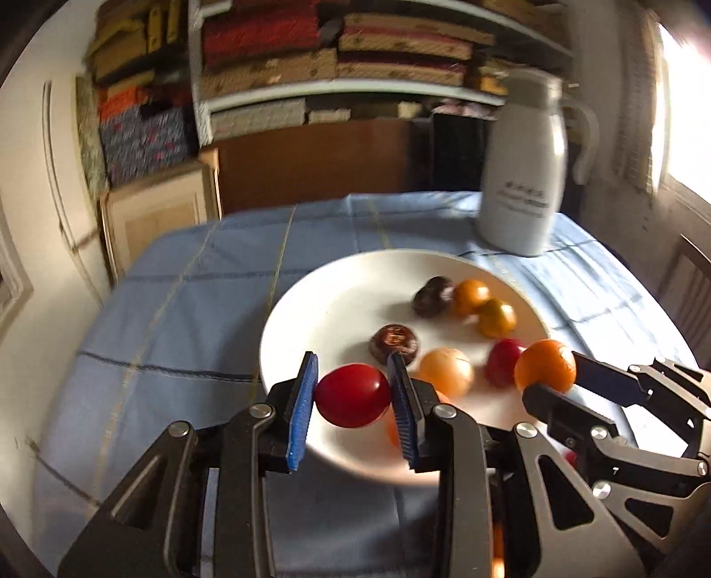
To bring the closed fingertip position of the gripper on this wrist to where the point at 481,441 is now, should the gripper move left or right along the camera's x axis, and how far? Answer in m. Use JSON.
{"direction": "right", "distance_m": 0.037}

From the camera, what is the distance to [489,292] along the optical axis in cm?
27.0

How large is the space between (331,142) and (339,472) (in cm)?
107.4

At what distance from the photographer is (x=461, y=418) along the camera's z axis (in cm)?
7.2

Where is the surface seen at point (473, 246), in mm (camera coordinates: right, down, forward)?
(188, -71, 391)

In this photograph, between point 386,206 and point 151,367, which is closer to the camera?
point 151,367

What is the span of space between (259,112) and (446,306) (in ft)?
3.536

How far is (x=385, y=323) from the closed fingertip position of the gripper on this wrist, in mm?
140

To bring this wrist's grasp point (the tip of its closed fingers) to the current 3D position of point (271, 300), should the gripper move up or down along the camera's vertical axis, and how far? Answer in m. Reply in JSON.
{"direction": "up", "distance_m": 0.025}

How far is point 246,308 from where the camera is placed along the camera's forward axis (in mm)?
300

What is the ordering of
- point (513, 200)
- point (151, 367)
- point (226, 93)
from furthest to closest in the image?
point (226, 93) > point (513, 200) > point (151, 367)

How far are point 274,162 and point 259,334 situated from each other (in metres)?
0.920

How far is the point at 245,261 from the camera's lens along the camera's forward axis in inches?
15.05

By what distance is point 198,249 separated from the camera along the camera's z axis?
419 millimetres

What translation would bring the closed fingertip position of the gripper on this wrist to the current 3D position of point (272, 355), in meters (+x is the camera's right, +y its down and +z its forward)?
(-0.062, 0.015, 0.075)

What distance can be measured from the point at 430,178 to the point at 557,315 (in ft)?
3.036

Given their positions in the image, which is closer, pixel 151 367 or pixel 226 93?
pixel 151 367

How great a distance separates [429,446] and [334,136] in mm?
1102

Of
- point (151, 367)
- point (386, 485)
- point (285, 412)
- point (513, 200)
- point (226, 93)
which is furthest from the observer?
point (226, 93)

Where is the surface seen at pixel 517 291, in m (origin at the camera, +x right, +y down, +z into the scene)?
(0.175, -0.001, 0.250)

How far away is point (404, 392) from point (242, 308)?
25.5 cm

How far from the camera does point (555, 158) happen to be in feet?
0.934

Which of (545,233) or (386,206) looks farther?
(386,206)

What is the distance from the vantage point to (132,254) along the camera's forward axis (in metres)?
0.945

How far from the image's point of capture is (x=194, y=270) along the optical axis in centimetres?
36.6

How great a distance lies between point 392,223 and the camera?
0.457 meters

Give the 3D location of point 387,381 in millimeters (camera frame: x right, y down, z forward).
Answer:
(15, 37, 109)
